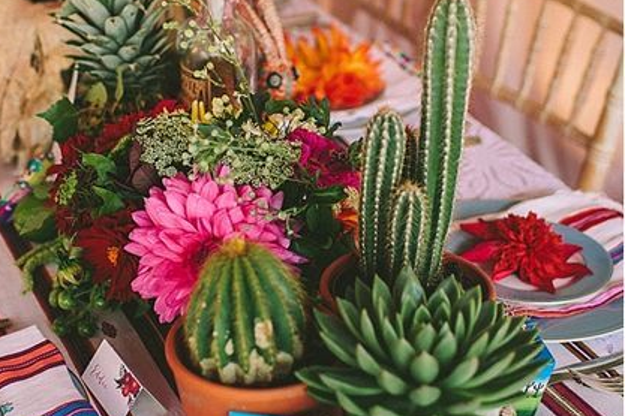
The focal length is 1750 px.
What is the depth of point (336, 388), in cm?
127.8
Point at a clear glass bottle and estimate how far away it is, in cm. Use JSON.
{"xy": [218, 41], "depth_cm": 157.0}
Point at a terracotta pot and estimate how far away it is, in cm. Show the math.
Pixel: (218, 410)
Edges: (182, 403), (322, 410)
Size in the image = √((322 - 182)² + (410 - 403)²) = 140 px
Physical size ≈ 10.8 cm
Distance from the camera = focal length × physical size / size in the image = 1750 × 10.8 / 140 = 135.0 cm
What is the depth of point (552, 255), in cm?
167.0
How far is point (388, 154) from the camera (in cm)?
136.8
